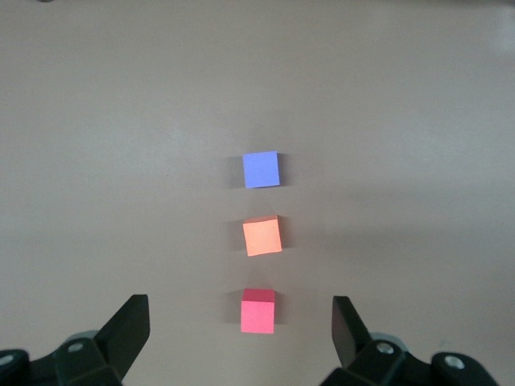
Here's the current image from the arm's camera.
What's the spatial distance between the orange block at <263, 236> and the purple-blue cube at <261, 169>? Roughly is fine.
12 centimetres
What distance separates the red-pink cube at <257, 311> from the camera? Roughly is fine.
58 centimetres
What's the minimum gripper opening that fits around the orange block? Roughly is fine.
6 centimetres
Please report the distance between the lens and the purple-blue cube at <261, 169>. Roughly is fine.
55 centimetres
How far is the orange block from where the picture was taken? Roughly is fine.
54 centimetres
